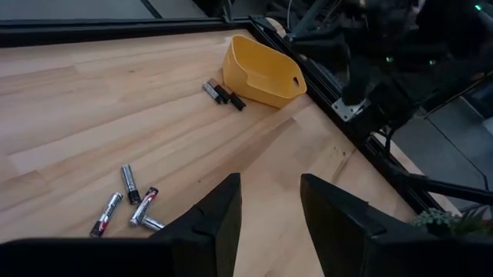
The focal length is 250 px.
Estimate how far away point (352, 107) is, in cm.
59.9
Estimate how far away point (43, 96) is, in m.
0.272
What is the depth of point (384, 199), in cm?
49.9
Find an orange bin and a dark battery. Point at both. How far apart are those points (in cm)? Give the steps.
Orange bin: at (263, 75), depth ≈ 51.5 cm
Dark battery: at (127, 176), depth ≈ 26.4 cm
Offset in the image plane ≈ 23.5 cm
Depth offset = 51.5 - 26.4 = 25.1 cm
Distance = √(offset in the image plane² + depth offset²) = √(23.5² + 25.1²) = 34.4 cm
